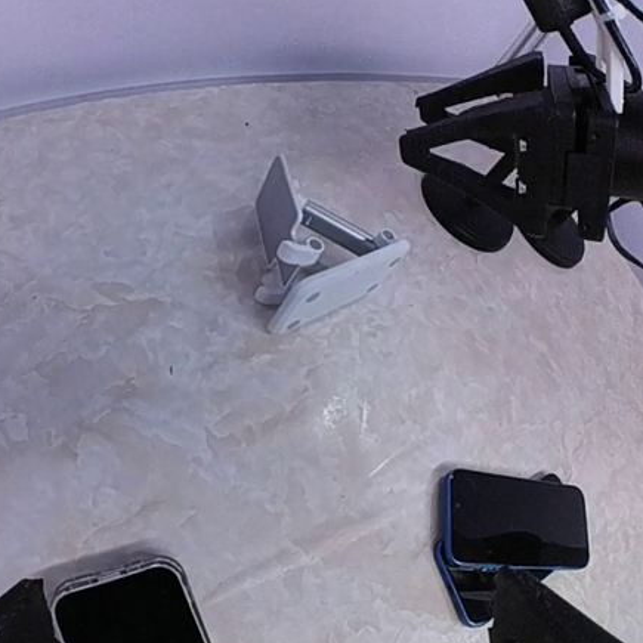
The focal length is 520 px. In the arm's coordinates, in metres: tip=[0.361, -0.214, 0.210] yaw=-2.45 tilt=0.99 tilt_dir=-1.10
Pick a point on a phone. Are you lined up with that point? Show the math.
Phone: at (127, 624)
Going straight down, the gripper lands at: (162, 611)
Gap right in the image ≈ -0.017 m
Gap up in the image ≈ -0.008 m
Image right, in the arm's axes = (cos(yaw), sin(yaw)) = (cos(-2.45), sin(-2.45)) = (-0.770, -0.638)
Image up, in the arm's axes = (-sin(yaw), cos(yaw)) = (0.638, -0.770)
Move = gap right × image right + gap up × image up = -0.017 × (-0.770, -0.638) + (-0.008) × (0.638, -0.770) = (0.008, 0.017) m
Goal = tip + move = (0.361, -0.214) + (0.008, 0.017) = (0.369, -0.197) m
Distance to move = √(0.008² + 0.017²) = 0.019 m
Lined up (within 0.02 m)? 0.019 < 0.02, so yes
